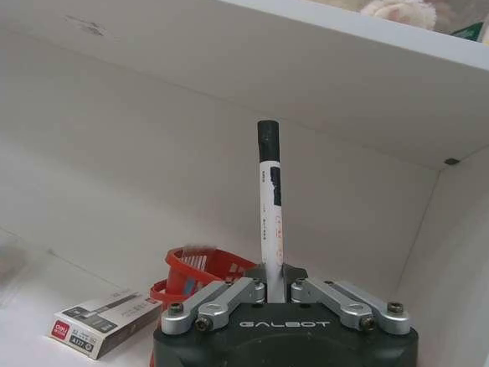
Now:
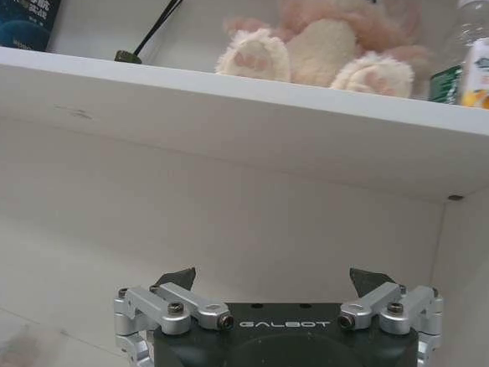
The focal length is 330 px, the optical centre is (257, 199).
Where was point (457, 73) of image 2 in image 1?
[478, 28]
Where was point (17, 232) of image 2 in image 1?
[12, 149]
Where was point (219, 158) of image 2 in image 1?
[227, 99]
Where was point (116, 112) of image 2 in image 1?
[132, 27]
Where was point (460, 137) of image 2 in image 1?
[473, 77]
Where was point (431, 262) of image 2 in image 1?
[418, 224]
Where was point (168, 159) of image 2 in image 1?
[175, 94]
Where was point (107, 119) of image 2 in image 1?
[120, 37]
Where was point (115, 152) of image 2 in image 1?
[122, 80]
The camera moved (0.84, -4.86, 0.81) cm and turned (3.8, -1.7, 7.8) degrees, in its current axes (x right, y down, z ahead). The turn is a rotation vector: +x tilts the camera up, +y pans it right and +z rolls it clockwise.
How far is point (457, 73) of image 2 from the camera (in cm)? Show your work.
Match in image 1: (478, 28)
Lens distortion: small
With the camera's turn undone = (478, 28) rotated by (-3.8, 1.7, -7.8) degrees = (461, 24)
Parallax in y = 24 − 73 = -49 px
Pixels from centre = 24 − 199 = -175 px
Depth = (focal length × move down − pixels from centre × move ahead) / parallax = (330 × (-4.86) − (-175) × 0.81) / (-49) = (-1603.8 − (-141.75)) / (-49) = -1462.05 / (-49) = 29.8 cm
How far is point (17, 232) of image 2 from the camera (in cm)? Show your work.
Match in image 1: (12, 149)
Lens distortion: small
With the camera's turn undone = (12, 149) rotated by (-3.8, 1.7, -7.8) degrees = (25, 204)
Parallax in y = 204 − 232 = -28 px
Pixels from centre = 204 − 199 = 5 px
Depth = (focal length × move down − pixels from centre × move ahead) / parallax = (330 × (-4.86) − 5 × 0.81) / (-28) = (-1603.8 − 4.05) / (-28) = -1607.85 / (-28) = 57.4 cm
